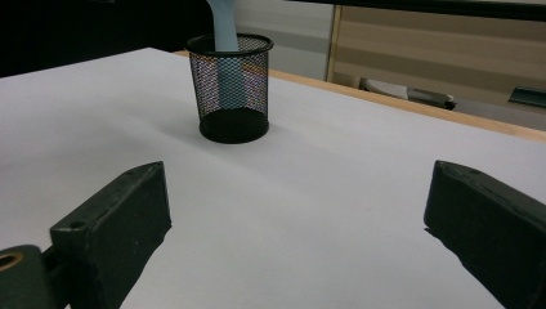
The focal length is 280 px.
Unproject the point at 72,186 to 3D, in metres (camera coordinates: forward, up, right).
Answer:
(0.242, -0.028, -0.174)

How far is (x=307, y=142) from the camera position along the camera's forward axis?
0.313 meters

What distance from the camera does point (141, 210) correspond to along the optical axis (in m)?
0.075

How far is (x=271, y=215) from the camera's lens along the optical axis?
21.9 cm

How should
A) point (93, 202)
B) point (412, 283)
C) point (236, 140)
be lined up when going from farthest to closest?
point (236, 140) > point (412, 283) > point (93, 202)

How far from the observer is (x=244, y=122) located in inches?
11.78

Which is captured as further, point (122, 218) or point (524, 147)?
point (524, 147)

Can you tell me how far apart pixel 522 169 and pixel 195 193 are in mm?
318

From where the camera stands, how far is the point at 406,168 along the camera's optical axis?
276mm

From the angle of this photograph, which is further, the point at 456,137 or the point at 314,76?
the point at 314,76

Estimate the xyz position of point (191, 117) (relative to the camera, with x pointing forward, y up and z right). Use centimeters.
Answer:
(35.8, 4.6, -10.4)

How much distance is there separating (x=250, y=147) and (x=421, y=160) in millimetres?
179

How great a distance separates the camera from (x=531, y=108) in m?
1.129

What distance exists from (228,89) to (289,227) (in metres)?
0.146

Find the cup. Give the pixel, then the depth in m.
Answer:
(231,88), 0.274 m

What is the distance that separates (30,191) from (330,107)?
0.341 metres

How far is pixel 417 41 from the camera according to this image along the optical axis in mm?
1236

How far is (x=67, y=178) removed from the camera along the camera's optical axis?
250mm
